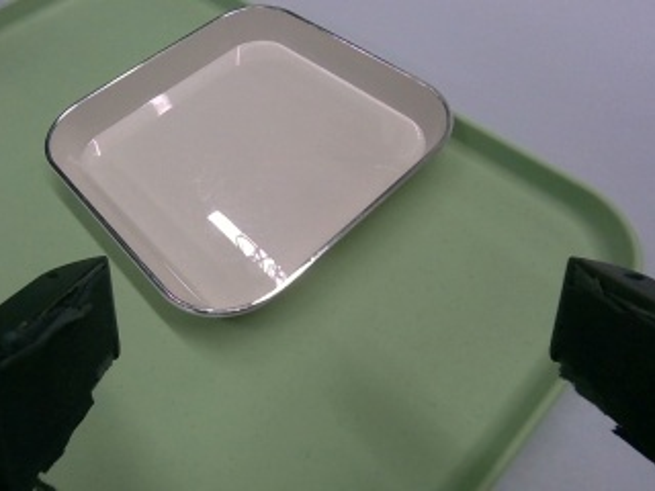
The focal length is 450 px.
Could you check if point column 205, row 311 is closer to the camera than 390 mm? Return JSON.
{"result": true}
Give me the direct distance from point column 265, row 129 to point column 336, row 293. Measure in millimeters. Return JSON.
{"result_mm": 97}
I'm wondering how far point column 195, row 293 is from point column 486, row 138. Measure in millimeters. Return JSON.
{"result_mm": 144}
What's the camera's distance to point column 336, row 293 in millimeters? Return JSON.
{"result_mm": 177}
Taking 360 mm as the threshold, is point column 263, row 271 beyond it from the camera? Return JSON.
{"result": false}
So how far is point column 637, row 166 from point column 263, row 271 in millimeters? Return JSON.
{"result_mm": 174}
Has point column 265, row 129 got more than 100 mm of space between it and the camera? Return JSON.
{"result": true}
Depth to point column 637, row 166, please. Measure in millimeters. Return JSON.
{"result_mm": 210}
